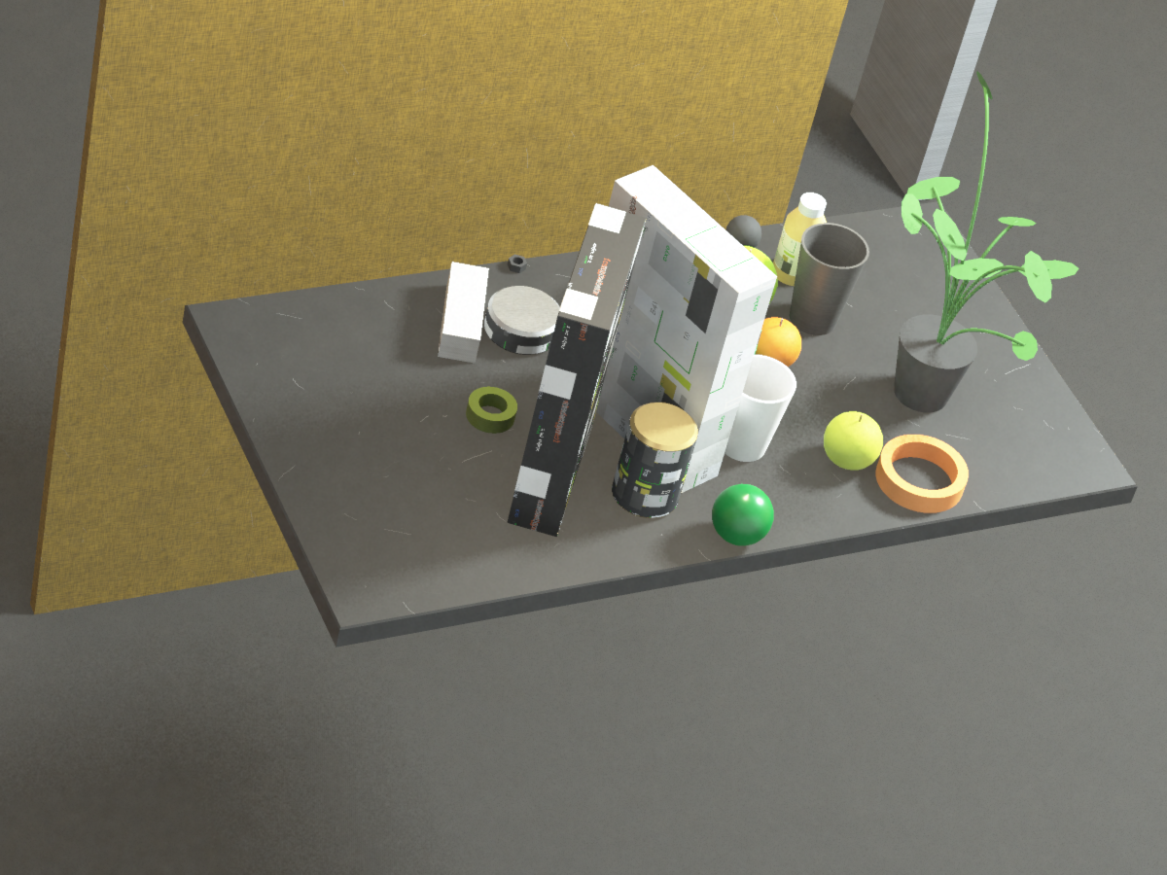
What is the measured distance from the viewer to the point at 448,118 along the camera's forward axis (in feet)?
14.256

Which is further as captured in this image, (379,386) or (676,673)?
(676,673)

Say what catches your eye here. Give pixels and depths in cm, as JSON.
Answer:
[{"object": "nut", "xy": [519, 262], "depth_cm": 408.7}, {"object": "box", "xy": [576, 368], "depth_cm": 361.7}]

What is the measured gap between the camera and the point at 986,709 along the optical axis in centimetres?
489.3

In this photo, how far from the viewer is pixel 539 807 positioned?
461.3 cm

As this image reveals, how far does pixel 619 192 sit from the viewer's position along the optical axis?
3758mm

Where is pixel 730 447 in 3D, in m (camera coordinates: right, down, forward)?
(0.163, 0.011, 3.909)

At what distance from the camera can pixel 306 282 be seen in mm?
4450

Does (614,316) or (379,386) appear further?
(379,386)

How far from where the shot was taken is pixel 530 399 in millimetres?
3927

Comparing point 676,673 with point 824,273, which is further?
point 676,673

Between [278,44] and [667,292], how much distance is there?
0.670 m

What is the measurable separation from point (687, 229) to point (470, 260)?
0.858 meters

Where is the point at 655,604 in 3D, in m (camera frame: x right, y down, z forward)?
(0.101, 0.232, 4.920)

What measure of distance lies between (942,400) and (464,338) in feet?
1.813

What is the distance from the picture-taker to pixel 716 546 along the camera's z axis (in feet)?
12.510

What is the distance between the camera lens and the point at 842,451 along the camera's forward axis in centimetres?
390.4

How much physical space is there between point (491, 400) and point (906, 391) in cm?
48.3
